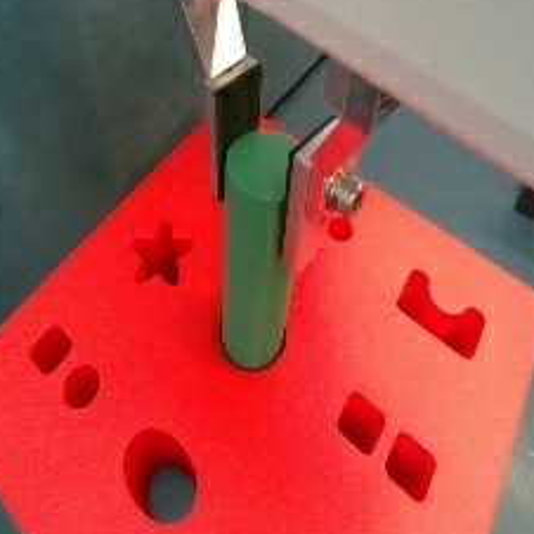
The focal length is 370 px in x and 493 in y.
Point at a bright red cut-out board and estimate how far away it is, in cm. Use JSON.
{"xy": [284, 490], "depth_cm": 16.0}
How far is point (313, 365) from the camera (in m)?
0.185
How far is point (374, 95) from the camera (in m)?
0.089
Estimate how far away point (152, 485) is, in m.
0.205
